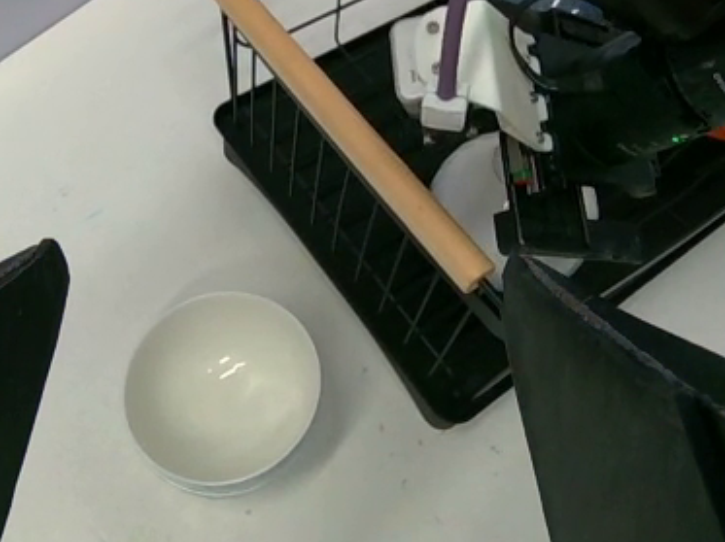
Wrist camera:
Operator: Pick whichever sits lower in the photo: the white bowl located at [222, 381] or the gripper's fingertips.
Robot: the white bowl located at [222, 381]
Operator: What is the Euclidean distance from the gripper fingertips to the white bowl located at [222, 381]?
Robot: 36.7 cm
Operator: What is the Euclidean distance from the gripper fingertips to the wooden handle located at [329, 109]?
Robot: 23.2 cm
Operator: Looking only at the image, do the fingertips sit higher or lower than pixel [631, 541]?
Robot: higher
